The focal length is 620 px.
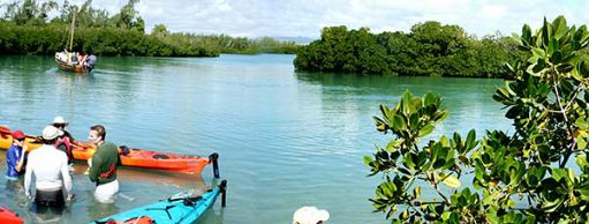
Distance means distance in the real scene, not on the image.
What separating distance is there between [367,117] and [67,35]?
55.6 metres

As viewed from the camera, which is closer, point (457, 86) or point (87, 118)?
point (87, 118)

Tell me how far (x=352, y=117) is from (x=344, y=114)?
2.89 ft

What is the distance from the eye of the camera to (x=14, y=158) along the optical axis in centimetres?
1200

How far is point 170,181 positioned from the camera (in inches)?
570

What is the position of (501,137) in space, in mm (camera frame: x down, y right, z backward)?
(210, 1680, -4994)

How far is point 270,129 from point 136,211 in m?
13.0

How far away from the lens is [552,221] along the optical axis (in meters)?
4.77

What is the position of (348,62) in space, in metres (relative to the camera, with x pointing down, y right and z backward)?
(-5.34, 5.93, -67.84)

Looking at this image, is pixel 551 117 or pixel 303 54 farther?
pixel 303 54

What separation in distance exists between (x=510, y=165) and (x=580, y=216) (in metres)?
0.61

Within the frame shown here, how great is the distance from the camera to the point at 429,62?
219 feet

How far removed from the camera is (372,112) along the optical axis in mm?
30726

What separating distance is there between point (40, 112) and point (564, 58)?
23930mm

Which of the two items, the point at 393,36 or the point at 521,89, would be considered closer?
the point at 521,89

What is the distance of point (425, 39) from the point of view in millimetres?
67209

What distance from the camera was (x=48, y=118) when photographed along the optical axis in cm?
2370

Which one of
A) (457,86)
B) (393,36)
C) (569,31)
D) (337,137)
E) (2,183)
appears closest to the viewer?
(569,31)

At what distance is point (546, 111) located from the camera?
190 inches

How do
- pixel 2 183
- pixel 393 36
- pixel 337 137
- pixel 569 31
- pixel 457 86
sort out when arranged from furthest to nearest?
pixel 393 36, pixel 457 86, pixel 337 137, pixel 2 183, pixel 569 31

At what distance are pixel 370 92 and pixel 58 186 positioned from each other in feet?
114

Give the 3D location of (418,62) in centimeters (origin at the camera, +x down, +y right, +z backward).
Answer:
(-528, 1346, -6701)

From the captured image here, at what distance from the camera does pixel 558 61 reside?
4631 millimetres
